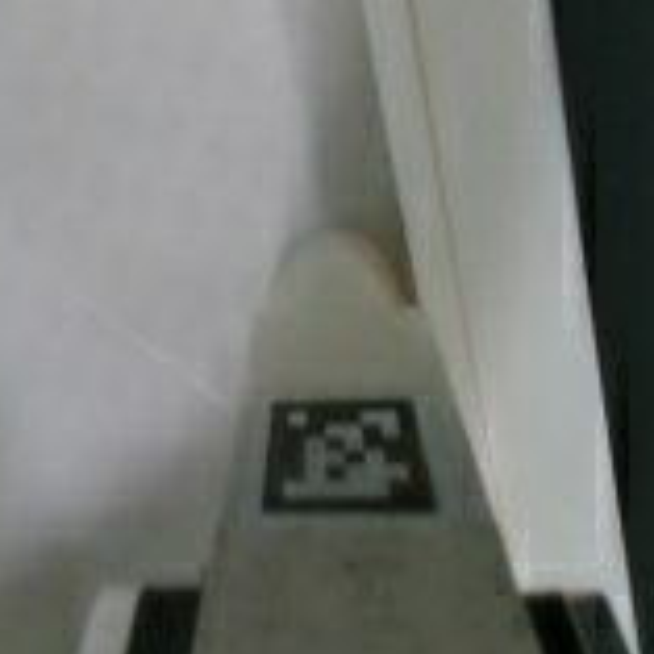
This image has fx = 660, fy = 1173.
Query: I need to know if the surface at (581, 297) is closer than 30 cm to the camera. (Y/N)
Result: Y
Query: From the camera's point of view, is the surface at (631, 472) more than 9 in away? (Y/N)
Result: N
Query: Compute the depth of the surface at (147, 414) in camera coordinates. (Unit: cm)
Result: I'd estimate 15 cm.
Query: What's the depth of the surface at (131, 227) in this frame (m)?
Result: It's about 0.14 m away.
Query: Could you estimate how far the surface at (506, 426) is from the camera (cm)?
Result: Close to 12 cm.
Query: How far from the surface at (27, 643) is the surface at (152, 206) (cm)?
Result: Looks like 7 cm.
